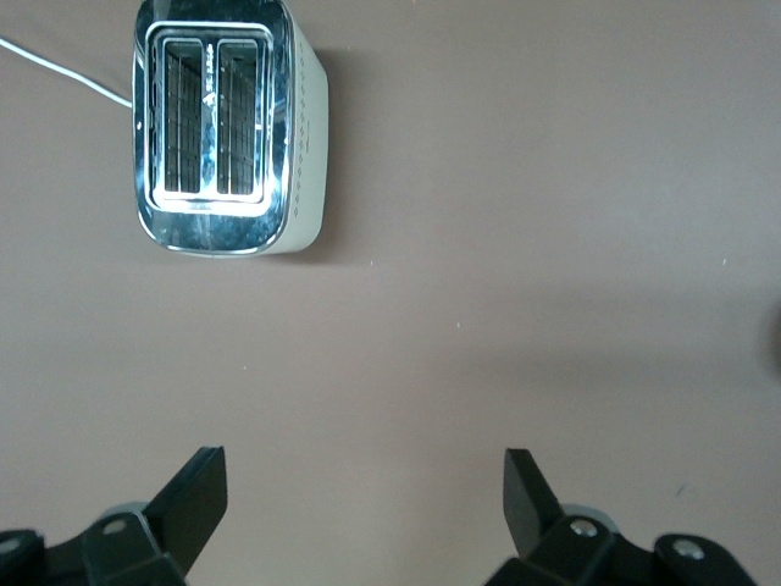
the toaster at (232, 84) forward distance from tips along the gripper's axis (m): 0.33
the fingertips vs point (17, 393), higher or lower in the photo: lower
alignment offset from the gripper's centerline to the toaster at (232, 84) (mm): left 152, then up 248
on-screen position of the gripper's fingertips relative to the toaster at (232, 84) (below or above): below
